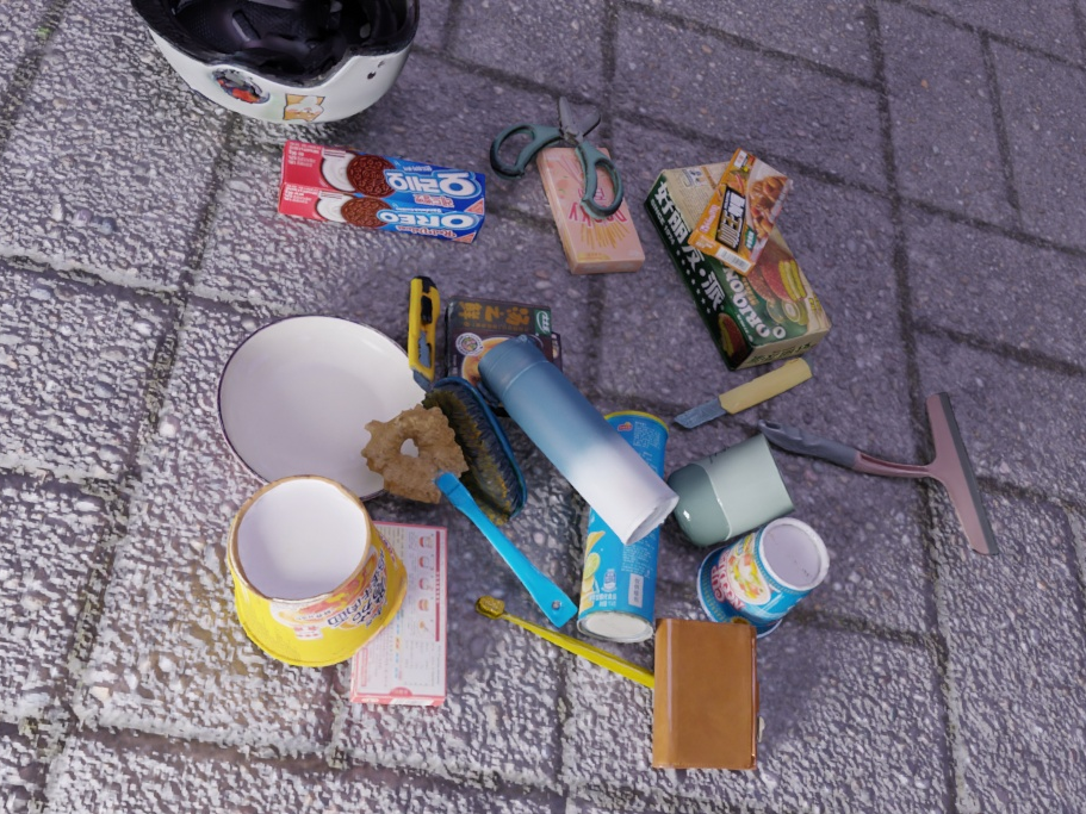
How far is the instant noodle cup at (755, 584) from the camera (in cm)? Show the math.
Edge pixels: (712, 621), (809, 525)
Actual size across the view ≈ 12.9 cm
Apparent size = √((809 − 712)² + (621 − 525)²) = 136 px
Focal length ≈ 1090 px
Depth = focal length × actual size / apparent size = 1090 × 12.9 / 136 = 103.4 cm
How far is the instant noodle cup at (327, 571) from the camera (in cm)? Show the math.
Edge pixels: (316, 476), (316, 667)
Actual size across the view ≈ 15.2 cm
Apparent size = 667 − 476 = 191 px
Depth = focal length × actual size / apparent size = 1090 × 15.2 / 191 = 86.7 cm
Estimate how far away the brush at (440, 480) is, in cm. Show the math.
Edge pixels: (406, 409), (556, 627)
Actual size across the view ≈ 23.4 cm
Apparent size = √((556 − 406)² + (627 − 409)²) = 265 px
Depth = focal length × actual size / apparent size = 1090 × 23.4 / 265 = 96.2 cm
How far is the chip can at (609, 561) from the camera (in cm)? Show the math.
Edge pixels: (631, 411), (613, 642)
Actual size across the view ≈ 21.8 cm
Apparent size = √((631 − 613)² + (642 − 411)²) = 232 px
Depth = focal length × actual size / apparent size = 1090 × 21.8 / 232 = 102.4 cm
